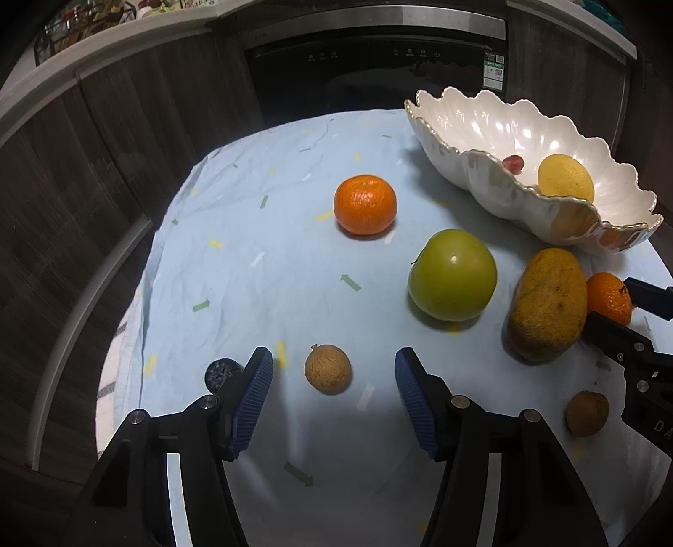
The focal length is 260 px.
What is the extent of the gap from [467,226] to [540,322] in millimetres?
103

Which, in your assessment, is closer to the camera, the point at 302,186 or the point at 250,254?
the point at 250,254

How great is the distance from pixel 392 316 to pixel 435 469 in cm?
8.5

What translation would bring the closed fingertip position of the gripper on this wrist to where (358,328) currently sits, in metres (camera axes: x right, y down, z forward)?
(0.014, -0.012, 0.008)

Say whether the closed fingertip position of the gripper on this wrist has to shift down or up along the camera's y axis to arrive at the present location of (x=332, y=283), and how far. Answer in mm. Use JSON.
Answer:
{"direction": "up", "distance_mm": 37}

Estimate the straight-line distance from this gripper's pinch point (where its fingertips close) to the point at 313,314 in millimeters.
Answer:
27

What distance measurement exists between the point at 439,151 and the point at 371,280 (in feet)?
0.350

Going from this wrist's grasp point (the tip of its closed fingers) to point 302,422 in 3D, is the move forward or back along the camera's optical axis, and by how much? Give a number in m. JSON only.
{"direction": "back", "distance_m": 0.019}

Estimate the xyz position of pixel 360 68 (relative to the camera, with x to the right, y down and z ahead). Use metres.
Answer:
(0.057, -0.466, 0.403)

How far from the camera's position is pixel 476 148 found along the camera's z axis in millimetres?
235

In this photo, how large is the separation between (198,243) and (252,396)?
162mm

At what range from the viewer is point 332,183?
228 millimetres

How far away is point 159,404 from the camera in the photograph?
119mm

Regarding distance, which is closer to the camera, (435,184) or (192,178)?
(435,184)

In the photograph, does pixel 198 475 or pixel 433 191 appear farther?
pixel 433 191

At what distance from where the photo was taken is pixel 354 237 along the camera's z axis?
181mm

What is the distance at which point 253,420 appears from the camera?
3.26 inches

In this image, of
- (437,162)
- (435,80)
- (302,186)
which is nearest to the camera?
(437,162)

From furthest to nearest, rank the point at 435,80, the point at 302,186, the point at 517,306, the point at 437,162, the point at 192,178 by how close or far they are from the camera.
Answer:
1. the point at 435,80
2. the point at 192,178
3. the point at 302,186
4. the point at 437,162
5. the point at 517,306

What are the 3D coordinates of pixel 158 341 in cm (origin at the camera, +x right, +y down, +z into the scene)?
(-12.0, 3.8, 14.6)

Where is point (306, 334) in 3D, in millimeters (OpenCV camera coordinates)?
(-15, 26, 140)

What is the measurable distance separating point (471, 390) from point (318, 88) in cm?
63.4

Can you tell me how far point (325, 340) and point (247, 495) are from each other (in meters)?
0.094

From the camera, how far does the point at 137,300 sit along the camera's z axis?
6.75 inches

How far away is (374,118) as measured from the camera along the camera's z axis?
329 millimetres

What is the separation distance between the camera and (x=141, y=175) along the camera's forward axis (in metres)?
0.350

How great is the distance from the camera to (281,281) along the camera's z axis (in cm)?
16.5
